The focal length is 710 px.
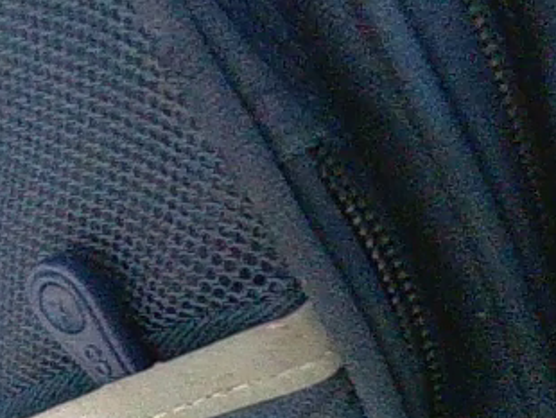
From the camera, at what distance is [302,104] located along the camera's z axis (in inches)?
3.62

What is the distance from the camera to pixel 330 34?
93mm

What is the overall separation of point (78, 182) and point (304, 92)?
0.112 ft

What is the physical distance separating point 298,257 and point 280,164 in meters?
0.01

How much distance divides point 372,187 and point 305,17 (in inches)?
0.91

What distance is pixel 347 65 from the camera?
9.3cm

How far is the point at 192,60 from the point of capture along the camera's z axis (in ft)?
0.29

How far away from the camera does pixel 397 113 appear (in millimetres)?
93

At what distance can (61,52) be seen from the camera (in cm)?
9.2

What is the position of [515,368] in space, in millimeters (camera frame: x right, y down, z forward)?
(32, 22, 98)

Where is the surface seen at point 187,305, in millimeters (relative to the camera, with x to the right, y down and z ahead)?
(-13, 14, 100)

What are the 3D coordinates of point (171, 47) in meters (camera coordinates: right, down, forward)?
(-0.013, -0.020, 0.088)

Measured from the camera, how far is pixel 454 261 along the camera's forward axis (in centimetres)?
9.7

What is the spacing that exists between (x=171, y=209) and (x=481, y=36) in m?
0.04

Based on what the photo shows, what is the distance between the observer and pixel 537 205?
0.10 meters

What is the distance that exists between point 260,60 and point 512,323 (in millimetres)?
48

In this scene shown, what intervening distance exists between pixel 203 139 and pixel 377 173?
0.076 feet

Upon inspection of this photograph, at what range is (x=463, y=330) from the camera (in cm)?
9.8
